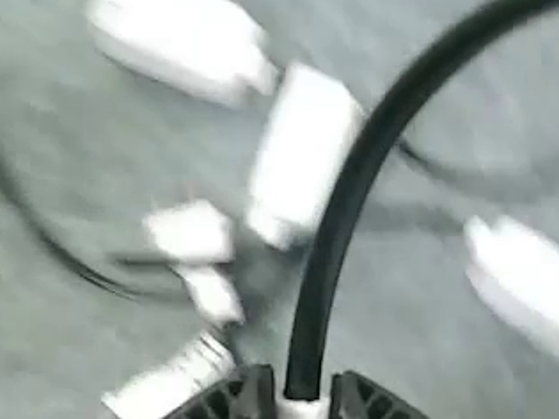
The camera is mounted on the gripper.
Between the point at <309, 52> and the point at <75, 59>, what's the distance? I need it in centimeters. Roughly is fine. 8 cm
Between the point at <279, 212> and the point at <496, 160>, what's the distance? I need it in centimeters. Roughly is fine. 10 cm
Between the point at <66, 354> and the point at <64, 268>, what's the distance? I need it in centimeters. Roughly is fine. 3 cm
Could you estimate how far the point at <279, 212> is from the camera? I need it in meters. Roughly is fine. 0.26 m
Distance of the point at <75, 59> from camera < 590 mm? yes
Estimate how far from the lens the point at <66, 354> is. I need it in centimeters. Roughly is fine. 26 cm
